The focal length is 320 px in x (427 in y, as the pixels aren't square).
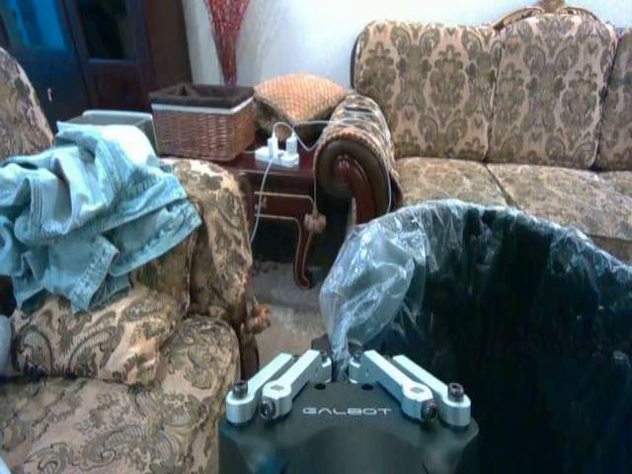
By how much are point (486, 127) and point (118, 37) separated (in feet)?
6.717

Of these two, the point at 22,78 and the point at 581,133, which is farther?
the point at 581,133

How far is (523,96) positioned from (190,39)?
201.1cm

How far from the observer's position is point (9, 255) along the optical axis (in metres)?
0.717

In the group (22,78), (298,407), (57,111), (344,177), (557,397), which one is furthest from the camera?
(57,111)

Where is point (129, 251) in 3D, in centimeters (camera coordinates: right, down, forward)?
(-46.6, 2.3, 78.1)

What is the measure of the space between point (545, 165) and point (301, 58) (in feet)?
4.834

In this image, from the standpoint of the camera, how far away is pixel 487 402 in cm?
25.0

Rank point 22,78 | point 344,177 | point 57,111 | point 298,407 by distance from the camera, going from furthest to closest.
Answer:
1. point 57,111
2. point 344,177
3. point 22,78
4. point 298,407

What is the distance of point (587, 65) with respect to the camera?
158.0cm

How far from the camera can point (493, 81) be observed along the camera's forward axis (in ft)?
5.472

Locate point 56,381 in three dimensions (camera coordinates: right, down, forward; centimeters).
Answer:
(-58.0, 23.7, 70.1)

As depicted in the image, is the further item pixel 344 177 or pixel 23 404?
pixel 344 177

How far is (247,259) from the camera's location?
975 millimetres

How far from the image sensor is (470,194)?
4.574ft

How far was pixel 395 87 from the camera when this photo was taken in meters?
1.722

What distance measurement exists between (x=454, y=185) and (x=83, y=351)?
4.672ft

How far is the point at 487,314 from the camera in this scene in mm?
245

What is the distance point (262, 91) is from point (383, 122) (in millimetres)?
664

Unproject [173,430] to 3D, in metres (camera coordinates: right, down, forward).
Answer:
(-0.294, 0.287, 0.637)

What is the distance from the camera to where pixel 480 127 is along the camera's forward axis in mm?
1708

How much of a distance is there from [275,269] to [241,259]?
0.842 m

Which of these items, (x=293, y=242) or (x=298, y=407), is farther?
(x=293, y=242)
